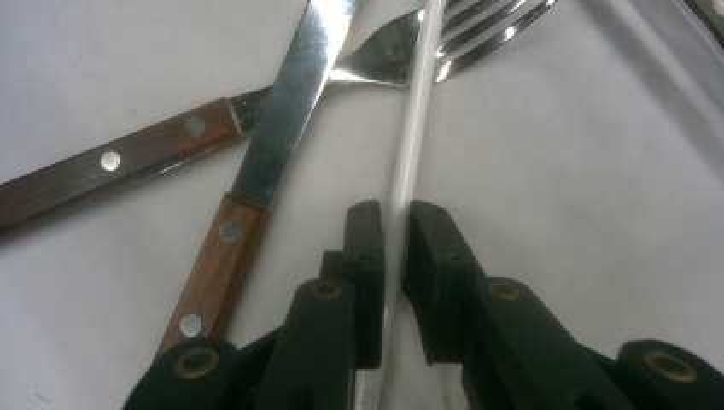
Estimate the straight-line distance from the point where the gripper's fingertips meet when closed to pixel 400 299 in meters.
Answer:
0.024

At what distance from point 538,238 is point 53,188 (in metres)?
0.143

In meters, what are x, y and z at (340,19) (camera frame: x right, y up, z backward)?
(-0.006, 0.056, -0.112)

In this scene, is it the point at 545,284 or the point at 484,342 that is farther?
the point at 545,284

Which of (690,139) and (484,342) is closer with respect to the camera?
(484,342)

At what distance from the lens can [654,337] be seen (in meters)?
0.106

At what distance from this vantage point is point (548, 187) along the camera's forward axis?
11.1cm

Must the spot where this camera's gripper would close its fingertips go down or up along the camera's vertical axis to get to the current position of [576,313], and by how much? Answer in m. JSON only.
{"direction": "down", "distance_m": 0.025}

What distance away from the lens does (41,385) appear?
11.2 cm

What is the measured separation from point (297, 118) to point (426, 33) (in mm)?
47

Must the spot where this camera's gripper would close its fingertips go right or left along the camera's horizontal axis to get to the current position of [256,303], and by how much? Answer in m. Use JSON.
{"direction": "left", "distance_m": 0.040}

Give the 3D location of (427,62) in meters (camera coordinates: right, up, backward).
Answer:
(0.020, 0.043, -0.113)

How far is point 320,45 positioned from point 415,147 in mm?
42

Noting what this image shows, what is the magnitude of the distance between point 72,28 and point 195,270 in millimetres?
94

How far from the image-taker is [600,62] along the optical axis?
0.374 feet

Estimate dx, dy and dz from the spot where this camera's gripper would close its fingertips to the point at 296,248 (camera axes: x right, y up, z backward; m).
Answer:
(-0.029, -0.007, 0.000)

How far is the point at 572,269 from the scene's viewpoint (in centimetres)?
10.9

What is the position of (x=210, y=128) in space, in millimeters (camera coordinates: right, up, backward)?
(-44, 22, -108)

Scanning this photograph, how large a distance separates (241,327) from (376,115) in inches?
3.00

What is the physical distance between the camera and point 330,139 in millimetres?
115

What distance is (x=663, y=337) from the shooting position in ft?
0.349

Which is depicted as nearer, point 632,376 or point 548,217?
point 632,376

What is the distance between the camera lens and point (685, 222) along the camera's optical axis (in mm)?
109

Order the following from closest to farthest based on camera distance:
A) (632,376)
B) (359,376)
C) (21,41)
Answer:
(632,376)
(359,376)
(21,41)

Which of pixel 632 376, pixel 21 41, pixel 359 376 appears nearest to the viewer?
pixel 632 376

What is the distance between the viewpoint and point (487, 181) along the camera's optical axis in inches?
4.42

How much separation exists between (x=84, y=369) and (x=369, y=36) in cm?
13.4
